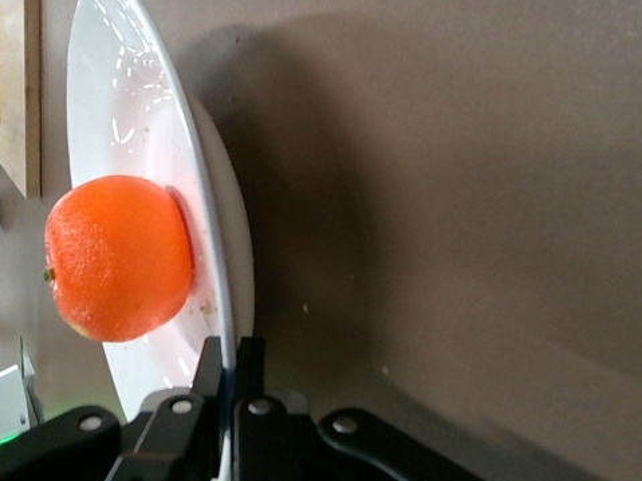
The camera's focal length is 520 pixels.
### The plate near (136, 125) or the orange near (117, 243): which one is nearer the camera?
The orange sits closer.

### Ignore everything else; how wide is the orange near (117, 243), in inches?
roughly 2.1 in

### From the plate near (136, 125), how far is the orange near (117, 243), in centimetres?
Best guess: 8.2 cm.

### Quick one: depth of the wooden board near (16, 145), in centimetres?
About 63.5 cm.

